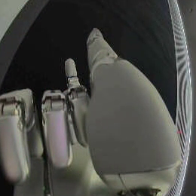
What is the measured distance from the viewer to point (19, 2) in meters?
0.156

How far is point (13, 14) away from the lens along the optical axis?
0.519ft

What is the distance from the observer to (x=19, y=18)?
0.190 m

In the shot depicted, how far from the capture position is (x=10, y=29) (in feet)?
0.588
